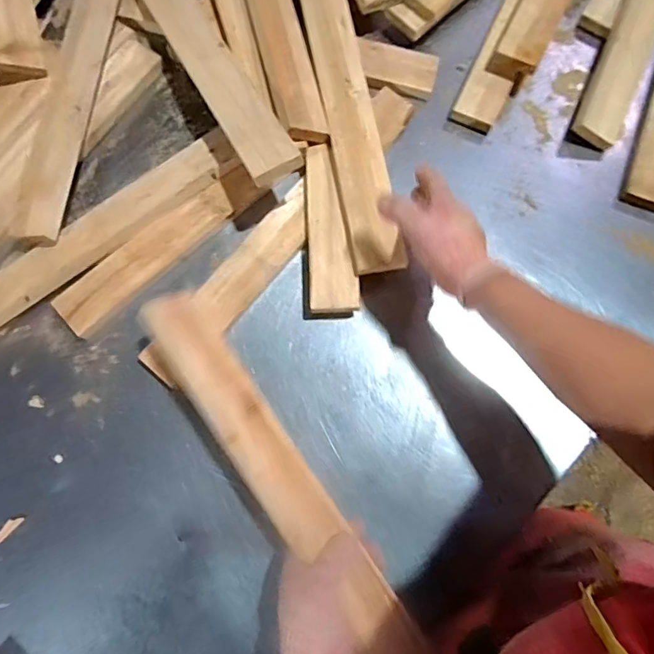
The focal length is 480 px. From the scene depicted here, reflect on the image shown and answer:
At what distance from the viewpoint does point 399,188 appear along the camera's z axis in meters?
0.66

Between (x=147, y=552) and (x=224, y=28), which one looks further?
(x=224, y=28)

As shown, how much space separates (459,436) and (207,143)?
498 mm

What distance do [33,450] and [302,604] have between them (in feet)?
1.23

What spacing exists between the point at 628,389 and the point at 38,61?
0.80 meters

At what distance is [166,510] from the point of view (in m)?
0.56

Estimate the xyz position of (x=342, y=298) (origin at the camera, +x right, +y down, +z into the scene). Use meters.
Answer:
(0.019, -0.034, 0.579)

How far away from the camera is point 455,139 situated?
0.68 metres

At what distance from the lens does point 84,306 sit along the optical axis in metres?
0.61

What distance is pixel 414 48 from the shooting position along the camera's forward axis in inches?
27.74

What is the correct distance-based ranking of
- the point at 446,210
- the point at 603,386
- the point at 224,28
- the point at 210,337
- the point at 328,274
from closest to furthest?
the point at 603,386 → the point at 446,210 → the point at 210,337 → the point at 328,274 → the point at 224,28

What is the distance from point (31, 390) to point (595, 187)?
0.79 meters

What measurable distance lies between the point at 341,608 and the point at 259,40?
0.68m

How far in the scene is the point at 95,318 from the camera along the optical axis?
0.61m

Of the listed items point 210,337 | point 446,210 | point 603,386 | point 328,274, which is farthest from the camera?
point 328,274

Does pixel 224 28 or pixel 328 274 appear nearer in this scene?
pixel 328 274

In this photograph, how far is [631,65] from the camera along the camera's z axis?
2.235ft

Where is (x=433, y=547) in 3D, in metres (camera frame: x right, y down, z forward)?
(0.125, 0.258, 0.549)

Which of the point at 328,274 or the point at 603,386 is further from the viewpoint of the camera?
the point at 328,274

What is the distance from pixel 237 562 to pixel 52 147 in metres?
0.57

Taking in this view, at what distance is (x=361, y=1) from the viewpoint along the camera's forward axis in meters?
0.67

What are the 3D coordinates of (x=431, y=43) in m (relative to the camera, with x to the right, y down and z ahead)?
(0.154, -0.417, 0.704)

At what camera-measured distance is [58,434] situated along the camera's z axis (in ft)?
1.93
